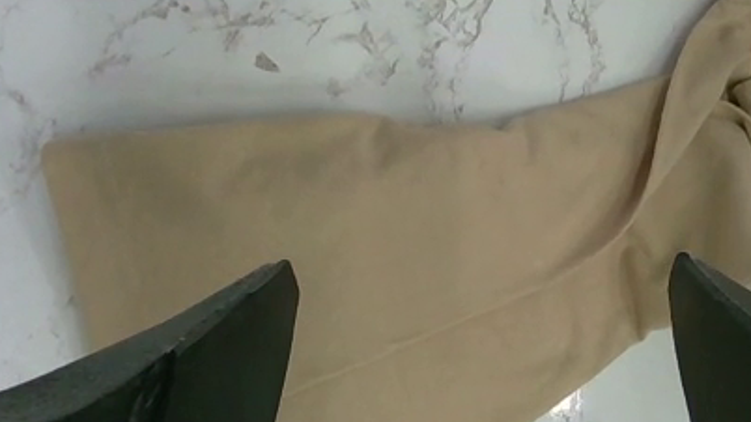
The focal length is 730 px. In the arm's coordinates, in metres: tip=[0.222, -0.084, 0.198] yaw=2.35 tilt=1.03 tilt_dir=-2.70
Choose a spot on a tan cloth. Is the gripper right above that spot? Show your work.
Tan cloth: pixel (479, 264)
Spot straight below the gripper: (269, 253)
Gap right in the image ≈ 0.103 m
Gap up in the image ≈ -0.007 m
Image right, in the arm's axes = (cos(yaw), sin(yaw)) = (cos(2.35), sin(2.35)) = (-0.703, 0.711)
Image up, in the arm's axes = (-sin(yaw), cos(yaw)) = (-0.711, -0.703)
Move = gap right × image right + gap up × image up = 0.103 × (-0.703, 0.711) + (-0.007) × (-0.711, -0.703) = (-0.067, 0.078) m
Goal = tip + move = (0.222, -0.084) + (-0.067, 0.078) = (0.155, -0.006) m
Length of the move = √((-0.067)² + 0.078²) = 0.103 m
Lined up (within 0.02 m)? 0.103 ≥ 0.02, so no
